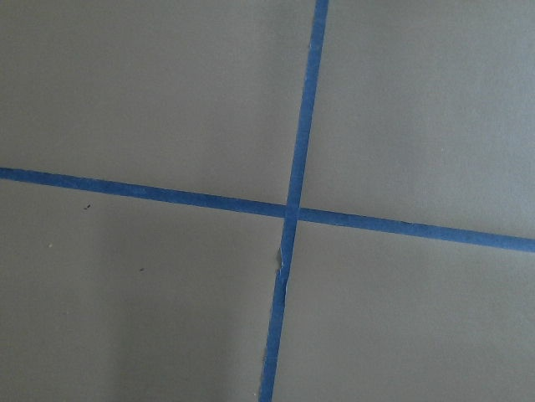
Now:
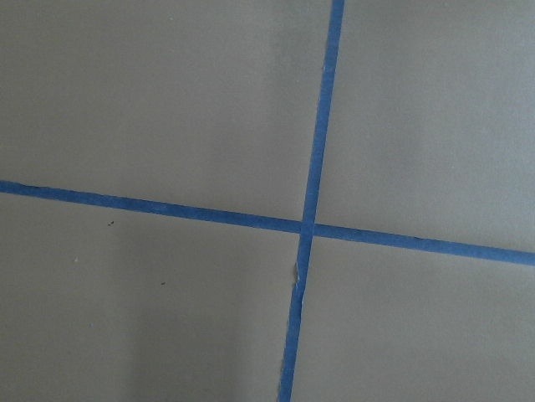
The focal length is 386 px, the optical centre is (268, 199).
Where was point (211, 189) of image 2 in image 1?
[193, 172]
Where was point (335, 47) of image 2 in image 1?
[322, 24]
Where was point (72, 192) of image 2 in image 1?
[46, 174]
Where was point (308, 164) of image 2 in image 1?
[293, 146]
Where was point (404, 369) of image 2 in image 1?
[390, 357]
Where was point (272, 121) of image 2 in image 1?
[256, 100]
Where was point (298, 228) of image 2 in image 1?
[282, 212]
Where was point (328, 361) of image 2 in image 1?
[312, 349]
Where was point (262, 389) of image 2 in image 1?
[244, 378]
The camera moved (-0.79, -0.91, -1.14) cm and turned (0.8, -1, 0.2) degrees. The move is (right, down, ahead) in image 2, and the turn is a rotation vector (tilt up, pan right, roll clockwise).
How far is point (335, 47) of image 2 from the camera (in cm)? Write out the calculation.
Same point in image 1: (322, 24)
Lens distortion: small
With the camera's turn undone = (322, 24) rotated by (-0.8, 1, -0.2) degrees = (328, 30)
Parallax in y = 30 - 47 = -17 px
Pixels from centre = 30 - 199 = -169 px
Depth = (focal length * move down - pixels from centre * move ahead) / parallax = (386 * (-0.91) - (-169) * (-1.14)) / (-17) = (-351.26 - 192.66) / (-17) = -543.92 / (-17) = 32.0 cm
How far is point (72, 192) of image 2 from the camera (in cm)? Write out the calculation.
Same point in image 1: (46, 174)
Lens distortion: small
With the camera's turn undone = (46, 174) rotated by (-0.8, 1, -0.2) degrees = (55, 180)
Parallax in x = 55 - 72 = -17 px
Pixels from centre = 55 - 268 = -213 px
Depth = (focal length * move right - pixels from centre * move ahead) / parallax = (386 * (-0.79) - (-213) * (-1.14)) / (-17) = (-304.94 - 242.82) / (-17) = -547.76 / (-17) = 32.2 cm
